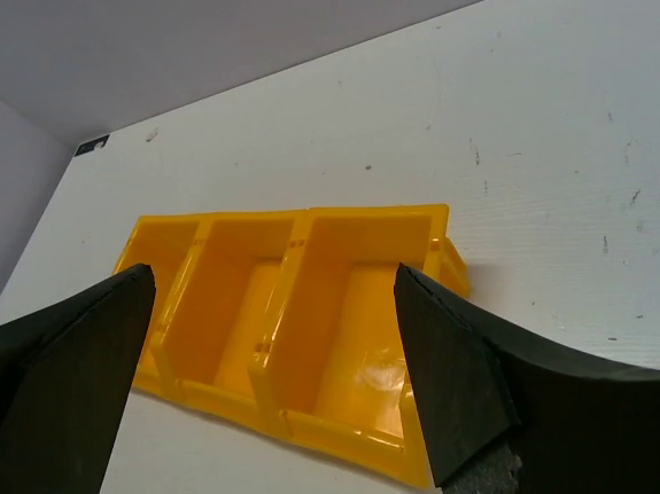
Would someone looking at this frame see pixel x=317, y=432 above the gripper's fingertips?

No.

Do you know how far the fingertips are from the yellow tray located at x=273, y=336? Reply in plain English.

19.8 cm from the fingertips.

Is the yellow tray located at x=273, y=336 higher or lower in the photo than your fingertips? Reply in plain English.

In the photo, the yellow tray located at x=273, y=336 appears lower than the fingertips.

